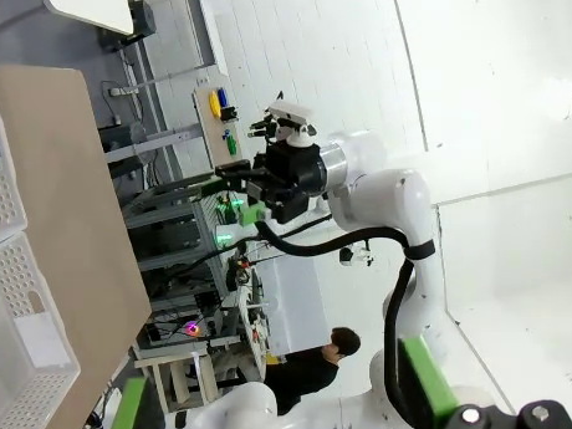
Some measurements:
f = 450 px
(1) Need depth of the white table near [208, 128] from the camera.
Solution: It's roughly 2.263 m from the lens.
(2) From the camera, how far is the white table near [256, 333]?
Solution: 2.622 m, roughly.
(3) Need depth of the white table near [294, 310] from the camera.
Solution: About 2.493 m.
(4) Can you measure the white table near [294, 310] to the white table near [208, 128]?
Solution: Approximately 1.091 m.
